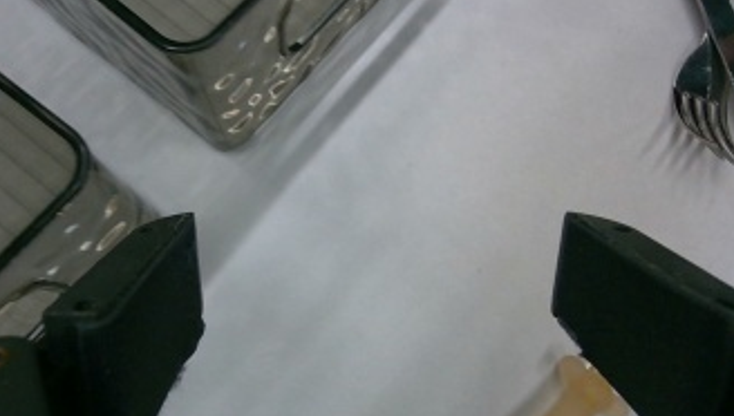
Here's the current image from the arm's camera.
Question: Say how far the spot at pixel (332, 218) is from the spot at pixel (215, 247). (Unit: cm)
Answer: 5 cm

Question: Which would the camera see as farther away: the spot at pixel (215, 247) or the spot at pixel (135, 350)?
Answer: the spot at pixel (215, 247)

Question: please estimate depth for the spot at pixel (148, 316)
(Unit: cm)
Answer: 7 cm

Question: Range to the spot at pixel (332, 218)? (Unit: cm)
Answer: 19 cm

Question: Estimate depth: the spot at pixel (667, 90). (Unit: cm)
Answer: 22 cm

